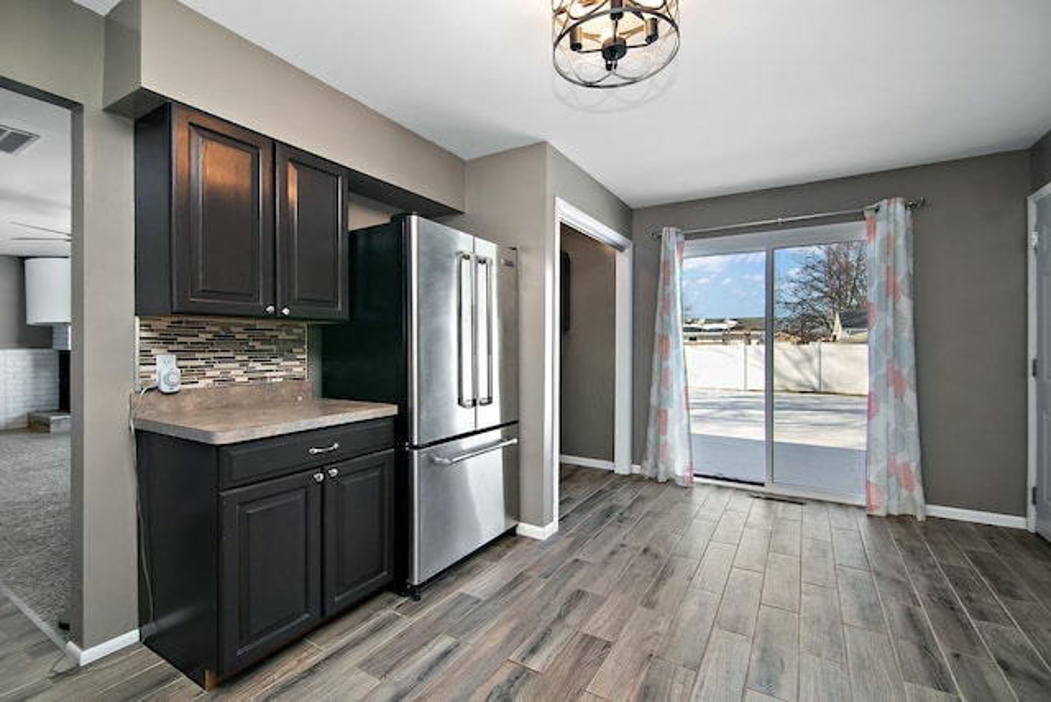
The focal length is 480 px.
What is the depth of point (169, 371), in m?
2.055
